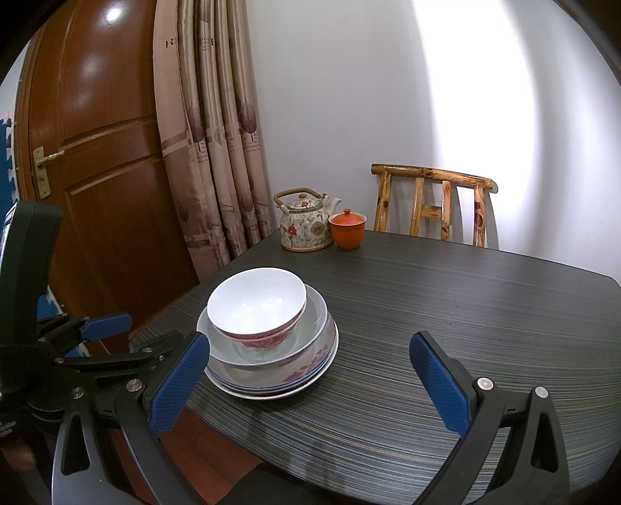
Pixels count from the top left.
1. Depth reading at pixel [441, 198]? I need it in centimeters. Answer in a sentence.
The depth at pixel [441, 198] is 66.2 cm.
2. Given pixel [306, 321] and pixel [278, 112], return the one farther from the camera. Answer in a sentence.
Of pixel [306, 321] and pixel [278, 112], the one farther from the camera is pixel [278, 112].
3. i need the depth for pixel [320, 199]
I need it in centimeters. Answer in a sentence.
Pixel [320, 199] lies at roughly 57.7 cm from the camera.
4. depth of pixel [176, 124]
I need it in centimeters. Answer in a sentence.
The distance from the camera to pixel [176, 124] is 65.5 cm.
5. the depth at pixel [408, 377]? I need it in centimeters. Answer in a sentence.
From where the picture was taken, pixel [408, 377] is about 24.8 cm away.
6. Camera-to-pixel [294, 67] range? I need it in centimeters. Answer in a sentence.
From the lens, pixel [294, 67] is about 69.2 cm away.
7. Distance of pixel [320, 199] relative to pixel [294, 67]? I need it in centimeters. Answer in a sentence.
Going straight from pixel [294, 67] to pixel [320, 199] covers 60.8 cm.
